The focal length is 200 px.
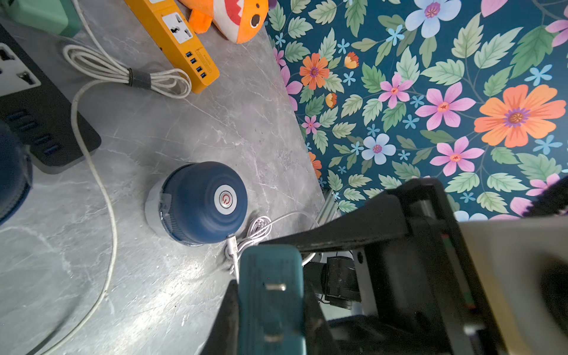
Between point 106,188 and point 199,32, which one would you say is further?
point 199,32

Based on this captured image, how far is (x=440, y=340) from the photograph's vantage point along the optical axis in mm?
82

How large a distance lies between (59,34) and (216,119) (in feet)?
0.649

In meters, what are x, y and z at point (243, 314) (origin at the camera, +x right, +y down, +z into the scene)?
(-0.012, 0.047, 0.074)

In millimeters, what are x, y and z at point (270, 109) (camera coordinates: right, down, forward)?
(-9, -162, 494)

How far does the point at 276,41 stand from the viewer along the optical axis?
590mm

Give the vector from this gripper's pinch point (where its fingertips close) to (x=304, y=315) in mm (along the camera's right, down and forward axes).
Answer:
(12, 0, -17)

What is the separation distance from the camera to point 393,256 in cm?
10.8

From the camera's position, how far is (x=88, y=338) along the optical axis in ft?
0.642

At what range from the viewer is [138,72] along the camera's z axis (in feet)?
0.837

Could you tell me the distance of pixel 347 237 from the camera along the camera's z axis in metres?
0.099

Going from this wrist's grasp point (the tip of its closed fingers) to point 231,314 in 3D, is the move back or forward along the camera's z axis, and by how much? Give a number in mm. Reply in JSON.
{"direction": "back", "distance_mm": 21}

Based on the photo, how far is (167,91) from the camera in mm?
295

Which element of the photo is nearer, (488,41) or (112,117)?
(112,117)

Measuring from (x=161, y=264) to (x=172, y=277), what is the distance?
2.4 centimetres

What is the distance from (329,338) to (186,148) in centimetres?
30.1

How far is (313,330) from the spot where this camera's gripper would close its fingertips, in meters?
0.031

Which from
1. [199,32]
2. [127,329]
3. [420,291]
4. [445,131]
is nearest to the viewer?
[420,291]

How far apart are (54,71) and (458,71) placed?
68.0 cm

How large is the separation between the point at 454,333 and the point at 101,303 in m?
0.291

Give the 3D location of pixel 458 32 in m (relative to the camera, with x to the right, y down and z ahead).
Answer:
(0.379, -0.283, 0.408)

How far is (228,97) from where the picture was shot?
38.9 cm

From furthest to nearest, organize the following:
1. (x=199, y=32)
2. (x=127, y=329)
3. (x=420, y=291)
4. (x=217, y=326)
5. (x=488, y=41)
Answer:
(x=488, y=41) → (x=199, y=32) → (x=127, y=329) → (x=420, y=291) → (x=217, y=326)

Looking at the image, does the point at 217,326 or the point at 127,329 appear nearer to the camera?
the point at 217,326

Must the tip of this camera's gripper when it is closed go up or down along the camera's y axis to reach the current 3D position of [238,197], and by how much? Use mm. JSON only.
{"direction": "up", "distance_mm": 30}

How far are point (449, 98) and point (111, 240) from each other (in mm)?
677

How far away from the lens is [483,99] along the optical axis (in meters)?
0.432
